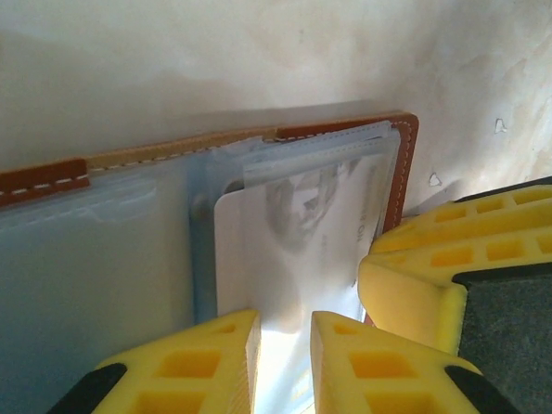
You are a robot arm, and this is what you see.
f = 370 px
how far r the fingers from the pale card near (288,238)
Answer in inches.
around 0.9 inches

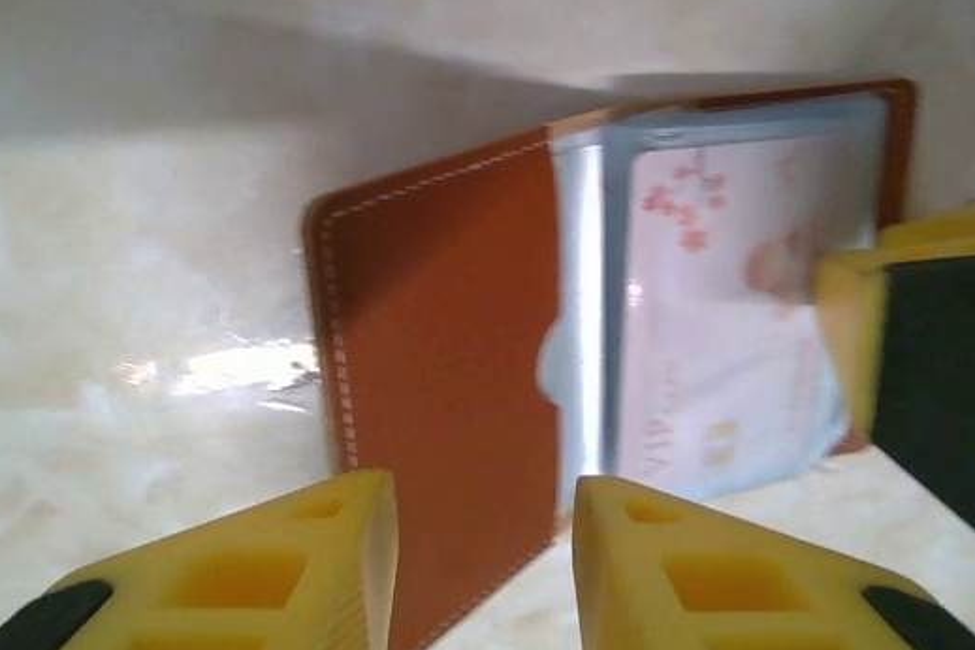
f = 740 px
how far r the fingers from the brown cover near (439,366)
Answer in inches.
around 2.8 inches

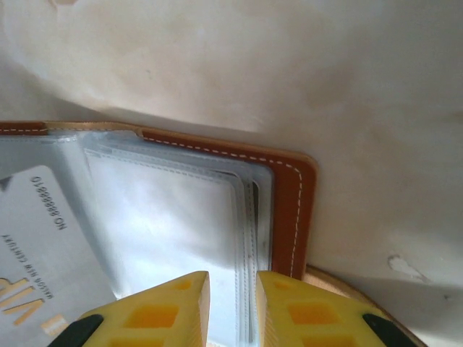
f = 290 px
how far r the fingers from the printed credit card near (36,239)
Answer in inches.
around 3.0 inches

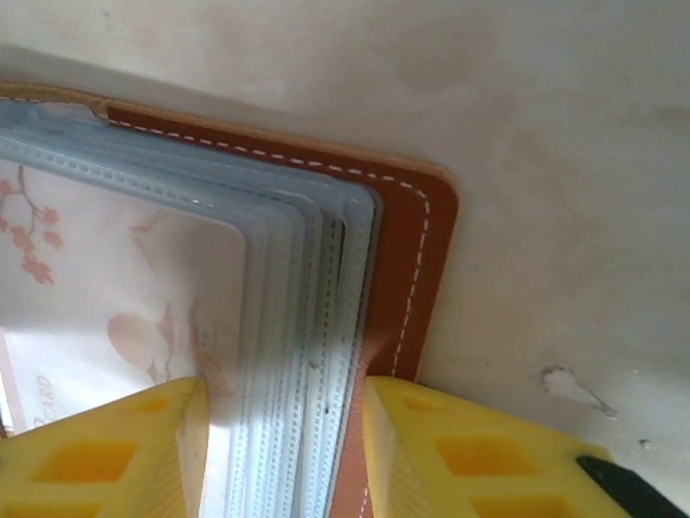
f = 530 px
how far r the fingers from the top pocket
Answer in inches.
around 1.5 inches

